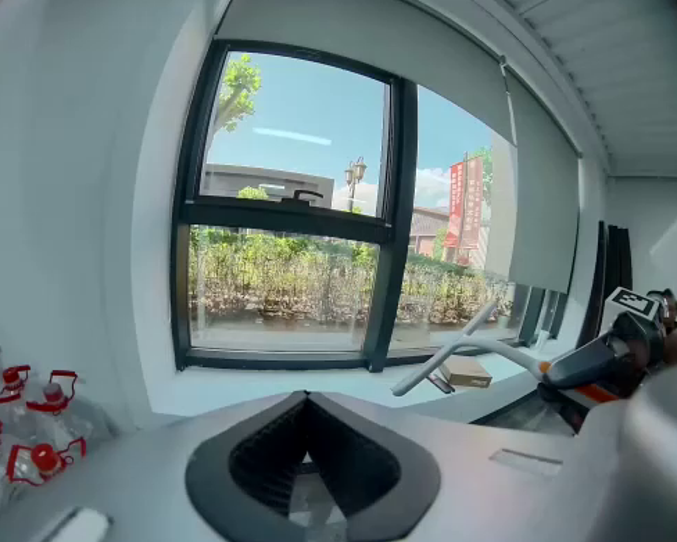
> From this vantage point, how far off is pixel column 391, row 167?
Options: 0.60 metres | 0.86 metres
0.86 metres
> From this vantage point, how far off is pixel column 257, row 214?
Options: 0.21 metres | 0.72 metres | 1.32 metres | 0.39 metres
0.72 metres
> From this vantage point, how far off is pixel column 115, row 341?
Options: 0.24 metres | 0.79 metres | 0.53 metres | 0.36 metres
0.36 metres
